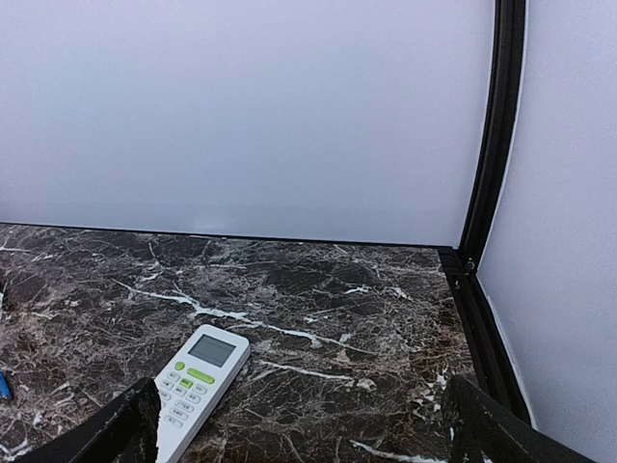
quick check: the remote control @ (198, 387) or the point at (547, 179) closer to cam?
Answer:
Should be the remote control @ (198, 387).
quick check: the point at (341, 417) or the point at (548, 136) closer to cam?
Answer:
Should be the point at (341, 417).
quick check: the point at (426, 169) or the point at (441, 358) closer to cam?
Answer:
Should be the point at (441, 358).
